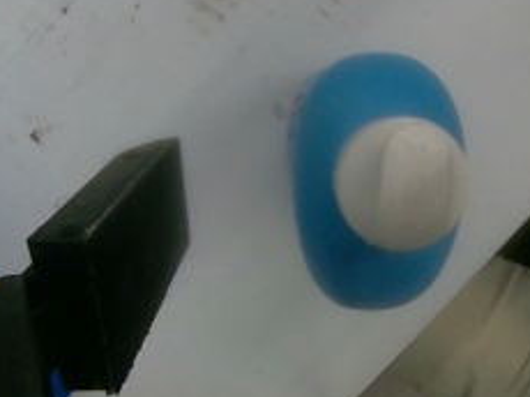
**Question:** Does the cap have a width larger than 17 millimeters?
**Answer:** yep

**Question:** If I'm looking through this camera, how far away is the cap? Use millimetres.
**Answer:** 110

